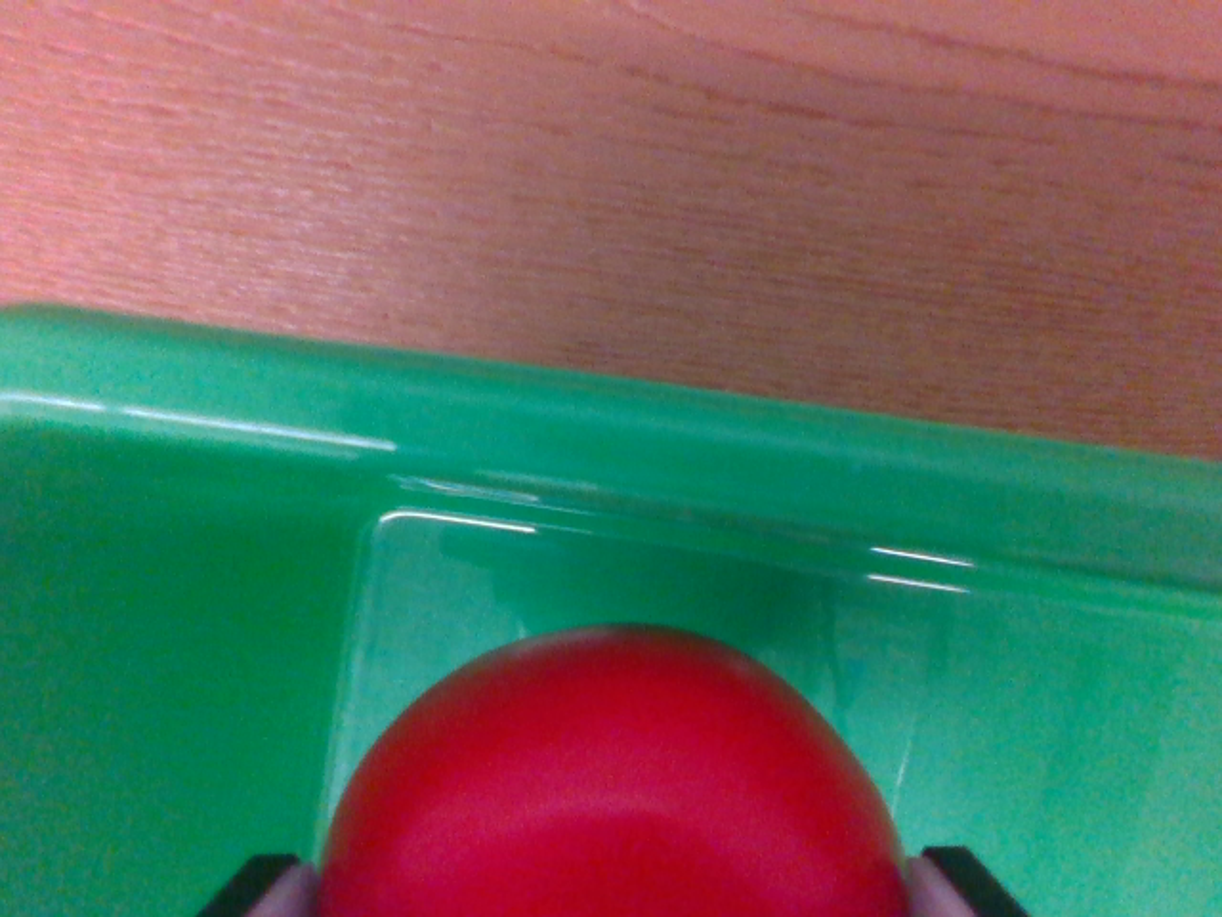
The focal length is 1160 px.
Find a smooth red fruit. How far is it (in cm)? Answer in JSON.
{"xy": [611, 803], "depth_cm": 12.5}
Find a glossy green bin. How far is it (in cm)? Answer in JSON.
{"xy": [172, 631], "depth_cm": 18.5}
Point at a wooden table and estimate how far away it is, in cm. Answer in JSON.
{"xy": [611, 172], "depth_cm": 24.5}
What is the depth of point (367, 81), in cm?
24.5
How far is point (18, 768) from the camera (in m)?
0.15
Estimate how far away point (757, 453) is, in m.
0.12
